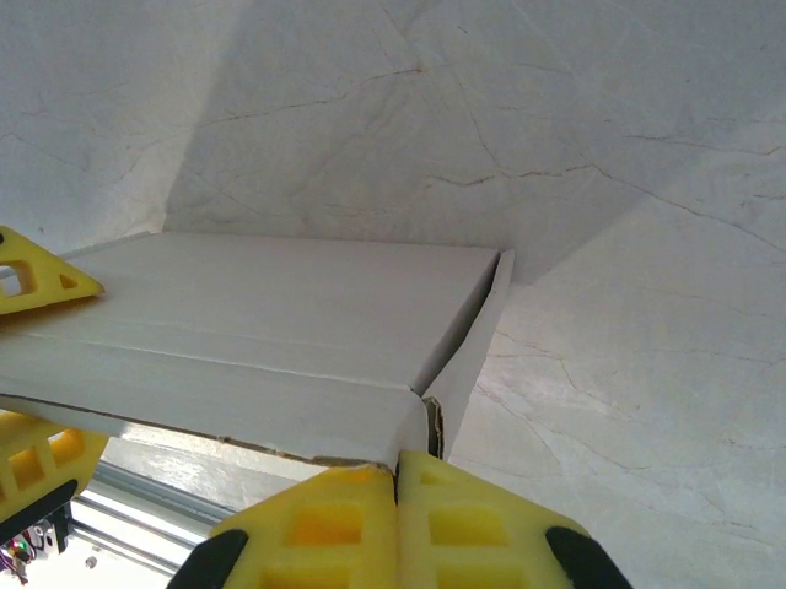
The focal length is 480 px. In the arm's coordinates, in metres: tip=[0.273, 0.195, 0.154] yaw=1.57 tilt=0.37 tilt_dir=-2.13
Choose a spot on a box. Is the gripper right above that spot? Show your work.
Box: pixel (307, 350)
Spot straight below the gripper: (419, 431)
Gap right in the picture ≈ -0.031 m
Gap up in the picture ≈ 0.014 m
Picture right, in the arm's axes = (cos(yaw), sin(yaw)) = (cos(1.57), sin(1.57)) = (0.001, 1.000)
Picture up, in the arm's axes = (-sin(yaw), cos(yaw)) = (-1.000, 0.001)
Move = gap right * picture right + gap up * picture up = -0.031 * (0.001, 1.000) + 0.014 * (-1.000, 0.001) = (-0.014, -0.031) m
Goal = tip + move = (0.273, 0.195) + (-0.014, -0.031) = (0.259, 0.164) m
Length of the move = sqrt((-0.014)^2 + (-0.031)^2) = 0.034 m
Lined up (within 0.02 m)? 0.034 >= 0.02, so no
